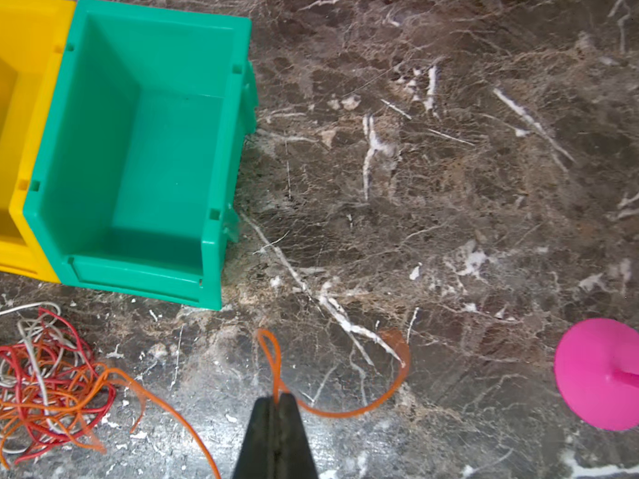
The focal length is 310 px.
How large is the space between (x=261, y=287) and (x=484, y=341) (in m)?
0.179

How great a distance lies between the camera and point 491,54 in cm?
29.7

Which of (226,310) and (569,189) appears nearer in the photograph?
(226,310)

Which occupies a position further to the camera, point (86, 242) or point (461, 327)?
point (461, 327)

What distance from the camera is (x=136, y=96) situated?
0.250 metres

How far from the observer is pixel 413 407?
0.251 m

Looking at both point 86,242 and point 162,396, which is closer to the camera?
point 86,242

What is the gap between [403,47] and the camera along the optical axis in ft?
0.954

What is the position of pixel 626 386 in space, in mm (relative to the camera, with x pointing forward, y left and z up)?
(268, -225, -103)

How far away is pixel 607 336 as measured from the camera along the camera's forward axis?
27.2 cm

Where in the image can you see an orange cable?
(164,407)

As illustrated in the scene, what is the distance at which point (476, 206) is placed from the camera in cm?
27.7

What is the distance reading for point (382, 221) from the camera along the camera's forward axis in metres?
0.268

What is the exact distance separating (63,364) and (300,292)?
0.657ft

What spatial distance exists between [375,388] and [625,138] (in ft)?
0.933

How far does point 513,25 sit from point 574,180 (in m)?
0.139

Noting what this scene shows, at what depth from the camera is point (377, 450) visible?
9.61 inches

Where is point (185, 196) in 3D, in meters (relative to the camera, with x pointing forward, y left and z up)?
(0.249, 0.115, 0.034)
